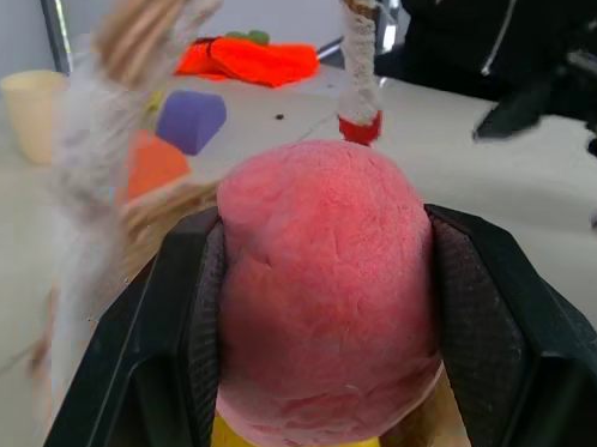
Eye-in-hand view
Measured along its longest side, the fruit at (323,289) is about 5.9 cm.
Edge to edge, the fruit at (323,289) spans 3.7 cm.
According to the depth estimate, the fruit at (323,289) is 7.7 cm from the camera.
